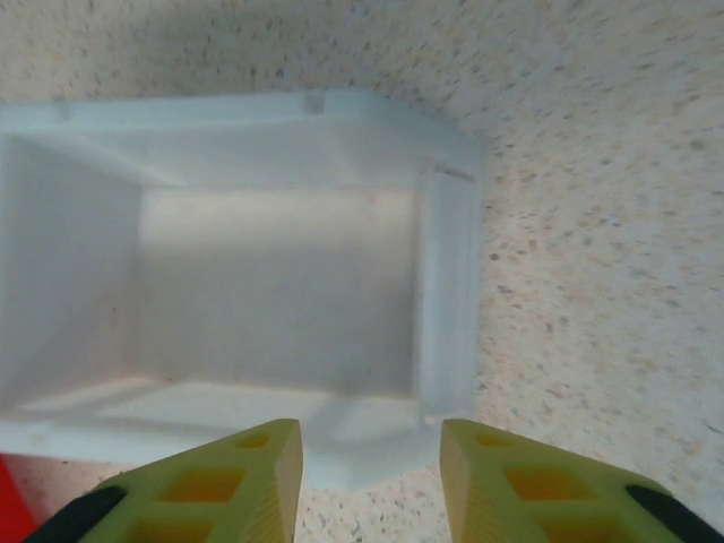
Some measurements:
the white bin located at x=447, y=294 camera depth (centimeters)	17
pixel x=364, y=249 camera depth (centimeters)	21
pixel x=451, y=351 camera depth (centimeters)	17
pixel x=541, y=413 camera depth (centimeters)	19
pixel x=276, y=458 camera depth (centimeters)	7
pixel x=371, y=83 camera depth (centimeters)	22
